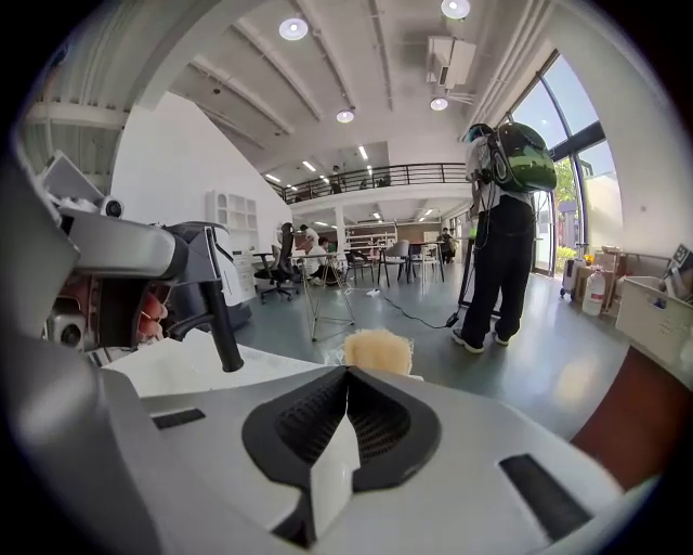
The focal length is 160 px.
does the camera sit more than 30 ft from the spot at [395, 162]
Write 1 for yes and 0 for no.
0

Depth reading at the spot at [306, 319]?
It's roughly 5.6 ft from the lens.

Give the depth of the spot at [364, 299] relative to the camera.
7.1 ft, roughly.

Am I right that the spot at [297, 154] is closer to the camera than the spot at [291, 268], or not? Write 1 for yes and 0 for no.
0

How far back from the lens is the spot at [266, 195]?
11.5 ft.

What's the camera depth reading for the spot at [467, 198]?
Depth: 15.7 ft.

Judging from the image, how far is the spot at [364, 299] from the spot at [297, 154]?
That's roughly 22.8 ft.

